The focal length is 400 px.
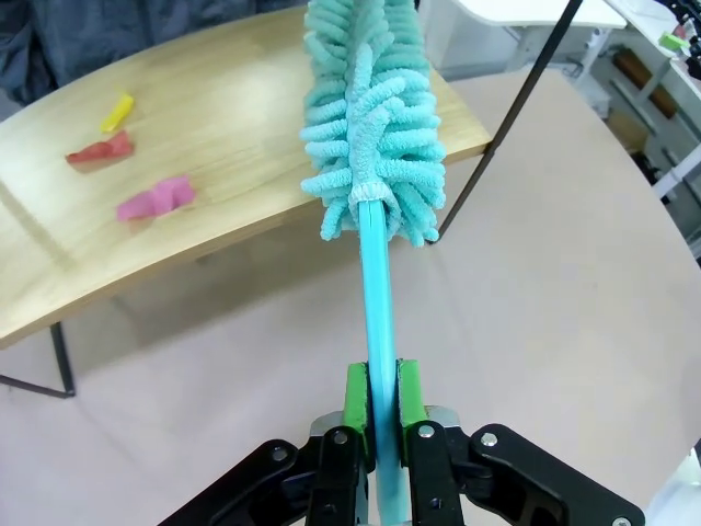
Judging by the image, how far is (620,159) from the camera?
1.650 ft

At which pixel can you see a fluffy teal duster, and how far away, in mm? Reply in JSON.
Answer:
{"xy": [372, 132], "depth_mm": 138}

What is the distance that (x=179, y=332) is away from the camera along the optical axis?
340mm

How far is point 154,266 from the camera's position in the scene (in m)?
0.198

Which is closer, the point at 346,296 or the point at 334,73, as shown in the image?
the point at 334,73

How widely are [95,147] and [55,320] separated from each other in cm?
11.5

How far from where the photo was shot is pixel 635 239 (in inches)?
17.59

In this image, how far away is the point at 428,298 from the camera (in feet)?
1.248

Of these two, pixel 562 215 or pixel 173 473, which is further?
pixel 562 215

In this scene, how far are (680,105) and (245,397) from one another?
3477 millimetres

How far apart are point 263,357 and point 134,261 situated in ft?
0.568

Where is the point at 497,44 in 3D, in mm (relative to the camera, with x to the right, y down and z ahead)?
(683, -1076, 1596)

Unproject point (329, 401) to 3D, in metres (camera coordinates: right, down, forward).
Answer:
(-0.022, 0.113, 0.333)

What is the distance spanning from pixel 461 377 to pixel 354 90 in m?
0.289

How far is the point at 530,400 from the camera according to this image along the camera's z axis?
352mm

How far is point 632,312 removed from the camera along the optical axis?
0.404 meters

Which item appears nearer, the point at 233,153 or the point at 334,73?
the point at 334,73

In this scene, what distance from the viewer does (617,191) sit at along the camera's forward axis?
0.475m
